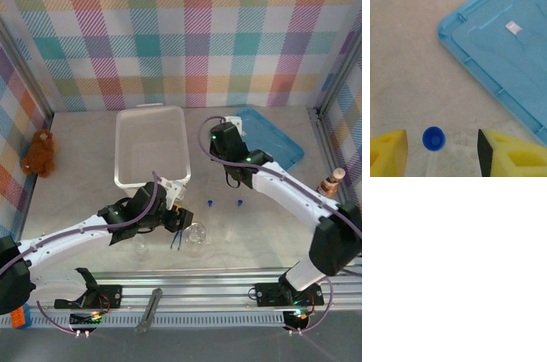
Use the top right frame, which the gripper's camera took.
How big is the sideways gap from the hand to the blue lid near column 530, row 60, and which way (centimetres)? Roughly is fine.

right 15 cm

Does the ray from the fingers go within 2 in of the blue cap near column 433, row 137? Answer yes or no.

yes

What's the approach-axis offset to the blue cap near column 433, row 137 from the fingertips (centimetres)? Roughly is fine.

3 cm

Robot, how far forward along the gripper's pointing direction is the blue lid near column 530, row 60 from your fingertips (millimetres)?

225 mm

